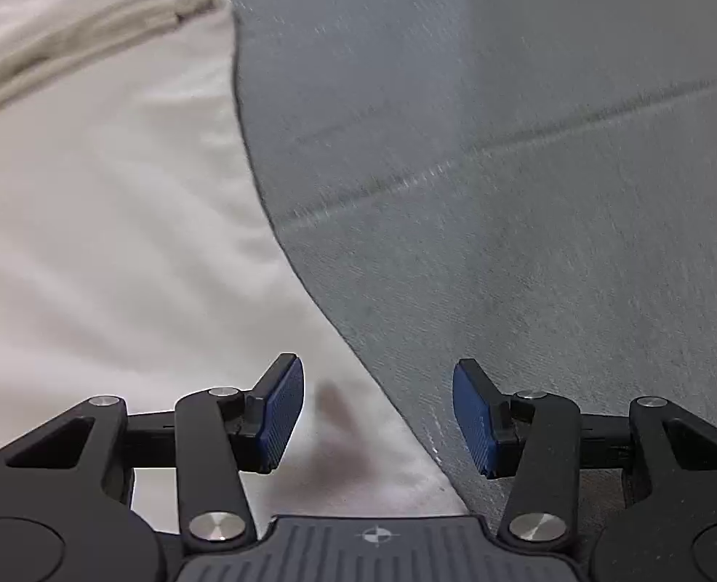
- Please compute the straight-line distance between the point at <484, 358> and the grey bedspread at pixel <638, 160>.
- approx 4.7 inches
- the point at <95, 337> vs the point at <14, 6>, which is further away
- I think the point at <14, 6>.
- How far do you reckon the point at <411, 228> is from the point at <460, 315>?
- 1.7 inches or so.
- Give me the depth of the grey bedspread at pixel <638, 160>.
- Roughly 8.6 inches.
